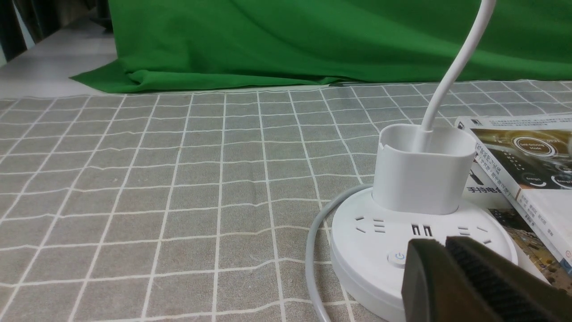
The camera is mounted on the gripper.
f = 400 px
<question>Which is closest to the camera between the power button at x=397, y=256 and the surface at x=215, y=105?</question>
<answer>the power button at x=397, y=256</answer>
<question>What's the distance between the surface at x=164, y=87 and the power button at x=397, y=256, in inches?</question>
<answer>17.9 in</answer>
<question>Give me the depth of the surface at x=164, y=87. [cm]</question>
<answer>61.3 cm</answer>
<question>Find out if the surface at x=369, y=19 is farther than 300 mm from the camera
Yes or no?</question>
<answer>yes</answer>
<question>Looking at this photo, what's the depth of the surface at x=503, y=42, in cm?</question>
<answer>59.5 cm</answer>
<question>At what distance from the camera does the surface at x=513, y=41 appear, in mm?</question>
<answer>596 mm</answer>
